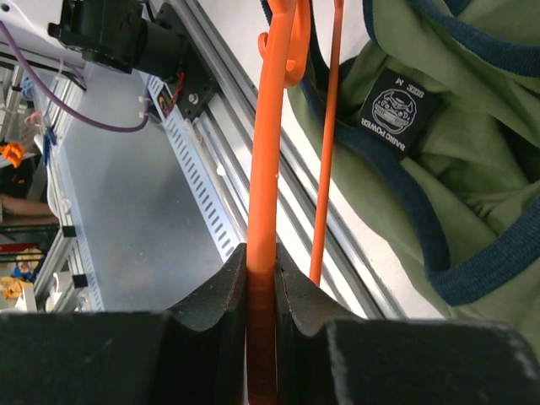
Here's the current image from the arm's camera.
Prompt: Would a 7 centimetres slot accommodate the small black label @ x=398, y=107 widthwise? (Y/N)
Response: Y

Prompt: How far away does the small black label @ x=398, y=107 sit from the point where this was shot? Reply in plain English.
Response: It's about 20.1 centimetres away.

